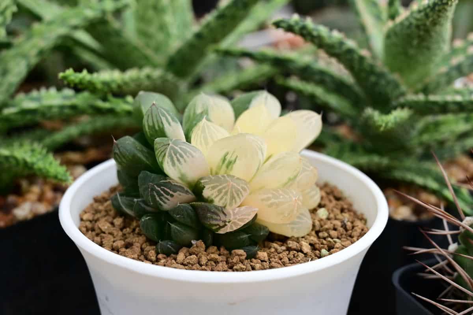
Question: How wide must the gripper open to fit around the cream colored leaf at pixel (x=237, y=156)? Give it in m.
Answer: 0.012 m

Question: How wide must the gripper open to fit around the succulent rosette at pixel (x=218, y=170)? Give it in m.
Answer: 0.053 m

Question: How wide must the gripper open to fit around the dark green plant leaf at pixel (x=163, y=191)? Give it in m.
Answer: 0.009 m

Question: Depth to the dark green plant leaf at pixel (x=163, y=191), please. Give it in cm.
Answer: 18.9 cm

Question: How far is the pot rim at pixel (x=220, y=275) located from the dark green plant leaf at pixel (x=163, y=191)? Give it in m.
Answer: 0.029 m

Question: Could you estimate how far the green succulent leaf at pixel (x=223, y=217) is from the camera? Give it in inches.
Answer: 7.3 in

